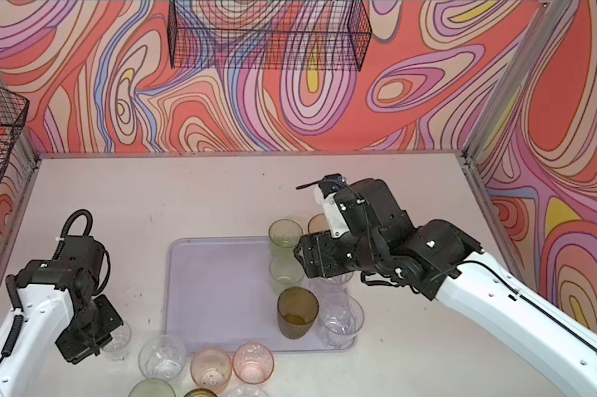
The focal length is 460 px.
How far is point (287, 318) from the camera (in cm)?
92.6
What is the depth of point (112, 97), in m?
1.132
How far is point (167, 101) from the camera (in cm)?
114.8
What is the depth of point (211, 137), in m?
1.237
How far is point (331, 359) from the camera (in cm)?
88.7
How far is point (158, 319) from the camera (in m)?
0.941
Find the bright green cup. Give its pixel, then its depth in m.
(286, 233), 0.979 m
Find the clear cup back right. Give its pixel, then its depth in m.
(327, 286), 0.967 m
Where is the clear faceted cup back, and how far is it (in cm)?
(342, 321), 92.2 cm
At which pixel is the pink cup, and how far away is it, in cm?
(253, 363), 87.0 cm
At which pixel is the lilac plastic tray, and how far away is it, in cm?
(219, 292), 96.3 cm
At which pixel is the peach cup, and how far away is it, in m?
(211, 368), 0.862 m
